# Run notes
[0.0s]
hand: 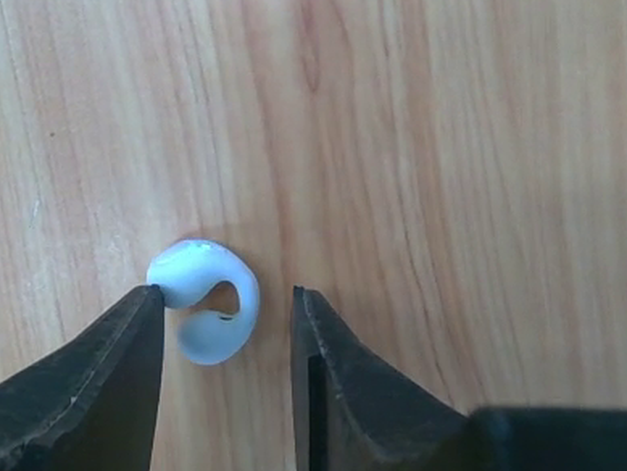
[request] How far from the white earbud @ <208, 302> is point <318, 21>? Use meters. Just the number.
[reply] 0.066
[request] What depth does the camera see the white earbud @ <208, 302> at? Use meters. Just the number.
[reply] 0.155
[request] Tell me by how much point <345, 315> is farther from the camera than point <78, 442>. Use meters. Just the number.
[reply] 0.079
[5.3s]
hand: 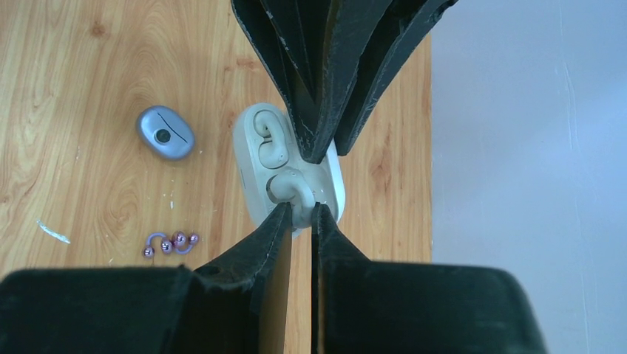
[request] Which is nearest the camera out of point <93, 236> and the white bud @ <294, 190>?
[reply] white bud @ <294, 190>
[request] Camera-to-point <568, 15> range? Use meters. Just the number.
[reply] 0.497
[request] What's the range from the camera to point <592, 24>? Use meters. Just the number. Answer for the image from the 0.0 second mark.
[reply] 0.143
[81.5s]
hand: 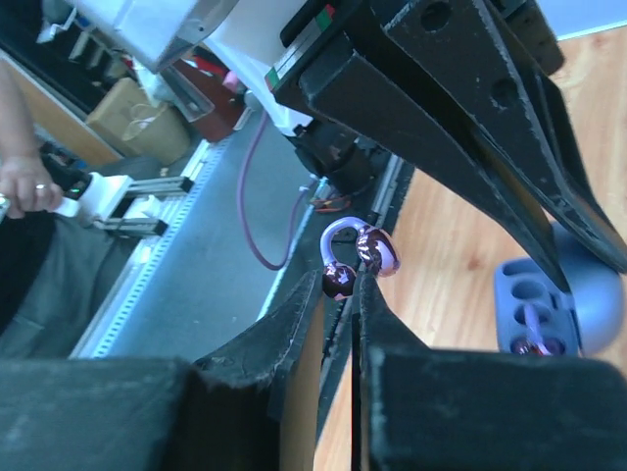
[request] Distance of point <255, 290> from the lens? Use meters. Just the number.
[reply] 0.630
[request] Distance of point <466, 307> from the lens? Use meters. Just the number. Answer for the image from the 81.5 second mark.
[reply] 0.419
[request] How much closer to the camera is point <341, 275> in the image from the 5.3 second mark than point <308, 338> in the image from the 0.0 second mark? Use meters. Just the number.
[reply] 0.079
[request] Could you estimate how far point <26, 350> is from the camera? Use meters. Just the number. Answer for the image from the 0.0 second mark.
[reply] 0.165
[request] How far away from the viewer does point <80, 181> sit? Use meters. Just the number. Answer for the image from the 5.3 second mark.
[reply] 0.308
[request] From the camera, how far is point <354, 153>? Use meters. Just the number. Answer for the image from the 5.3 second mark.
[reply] 0.530
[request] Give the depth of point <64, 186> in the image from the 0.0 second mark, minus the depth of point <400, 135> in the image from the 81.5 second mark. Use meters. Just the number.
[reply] 0.030
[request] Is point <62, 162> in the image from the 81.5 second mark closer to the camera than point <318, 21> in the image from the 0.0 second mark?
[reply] no
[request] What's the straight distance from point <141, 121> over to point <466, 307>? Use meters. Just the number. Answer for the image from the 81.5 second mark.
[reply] 3.379
